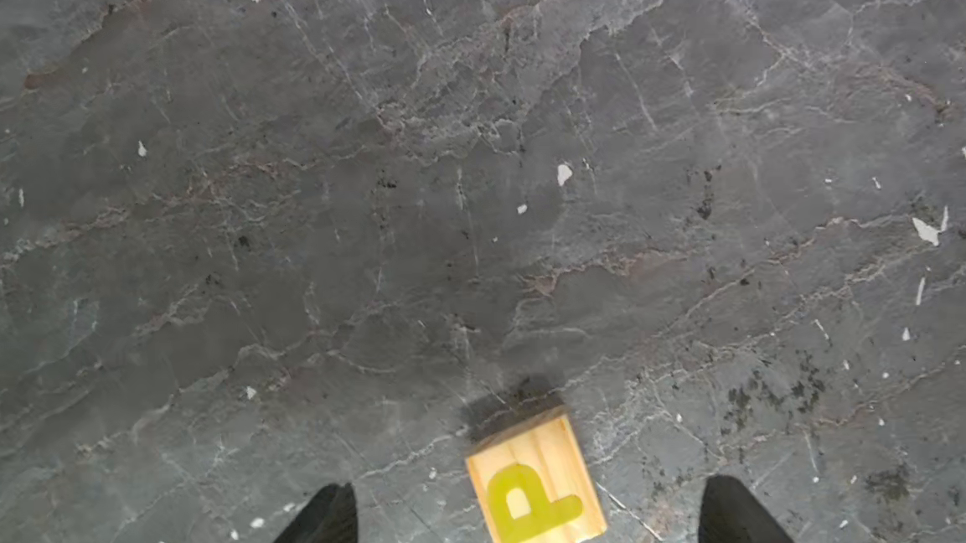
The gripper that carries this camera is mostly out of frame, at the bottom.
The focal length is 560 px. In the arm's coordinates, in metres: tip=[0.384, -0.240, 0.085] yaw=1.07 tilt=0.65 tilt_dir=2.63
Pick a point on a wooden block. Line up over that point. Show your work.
Wooden block: at (526, 467)
Going straight down, the gripper lands at: (527, 443)
Offset right in the image: about 0.000 m
Offset up in the image: about -0.006 m
Image right, in the arm's axes = (cos(yaw), sin(yaw)) = (cos(1.07), sin(1.07)) = (0.480, 0.877)
Image up, in the arm's axes = (-sin(yaw), cos(yaw)) = (-0.877, 0.480)
Move = offset right * image right + offset up * image up = 0.000 * (0.480, 0.877) + (-0.006) * (-0.877, 0.480) = (0.005, -0.003) m
Target = tip + move = (0.384, -0.240) + (0.005, -0.003) = (0.389, -0.243) m
Length of the move = sqrt(0.005^2 + (-0.003)^2) = 0.006 m
Lined up to begin with (within 0.02 m)? 0.006 < 0.02, so yes
